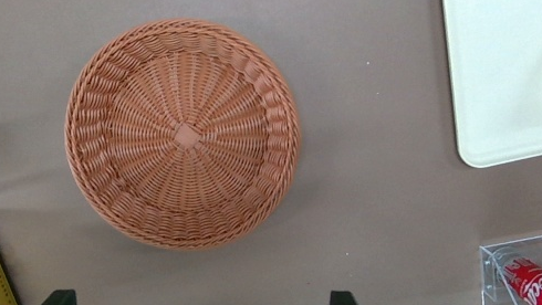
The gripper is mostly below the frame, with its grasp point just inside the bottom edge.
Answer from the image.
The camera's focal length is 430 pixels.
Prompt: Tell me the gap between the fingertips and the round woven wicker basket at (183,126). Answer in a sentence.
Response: The gap is 16.9 inches.

